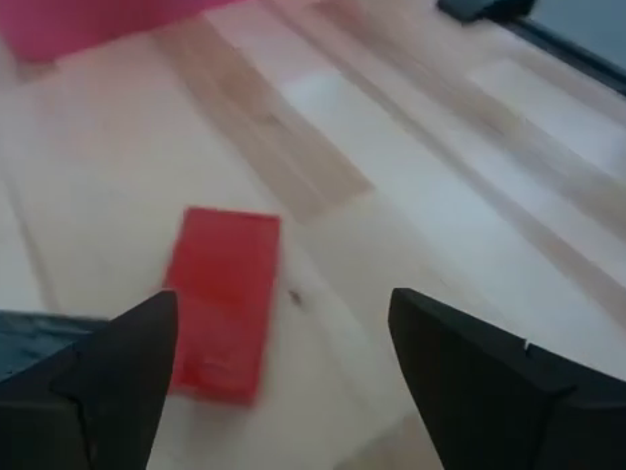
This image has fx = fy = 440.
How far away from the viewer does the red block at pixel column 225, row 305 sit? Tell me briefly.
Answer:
Looks like 14 cm.
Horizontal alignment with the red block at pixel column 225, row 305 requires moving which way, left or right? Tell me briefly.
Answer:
Left, no doubt.
